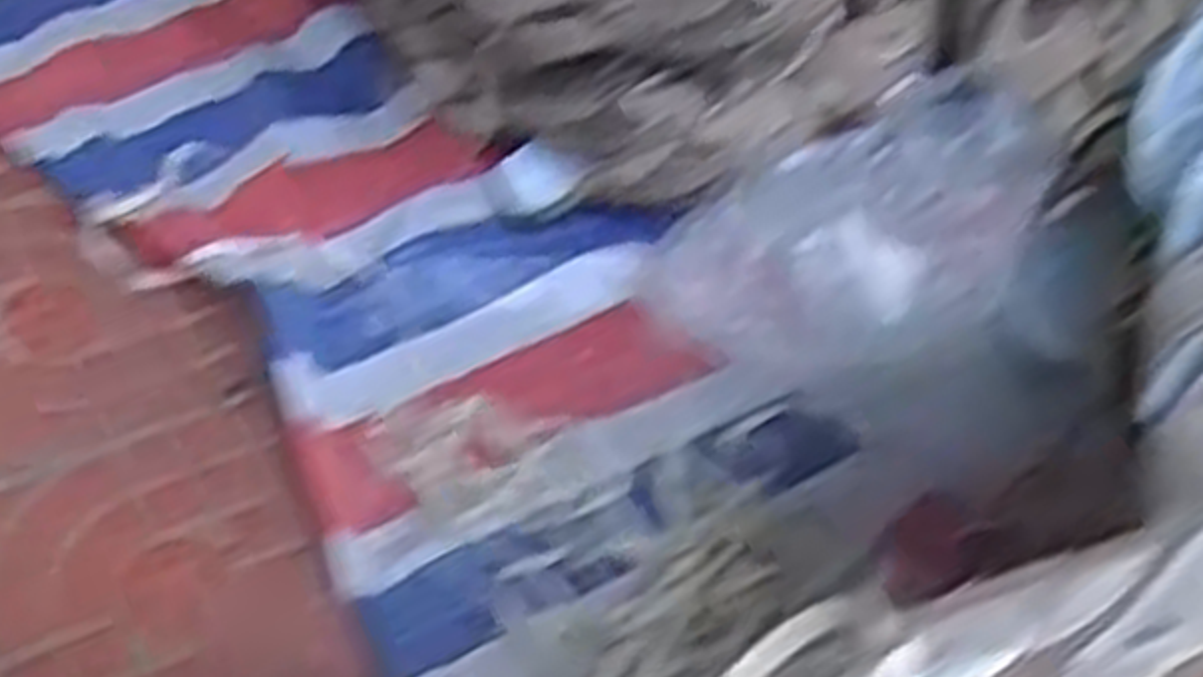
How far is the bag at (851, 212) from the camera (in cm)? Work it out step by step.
Edge pixels: (686, 340), (1056, 141)
Physical span: about 30.1 cm
Apparent span = sqrt((1056 - 686)^2 + (340 - 141)^2) = 420 px
Focal length: about 1570 px
Depth = focal length * physical span / apparent span = 1570 * 30.1 / 420 = 112.5 cm
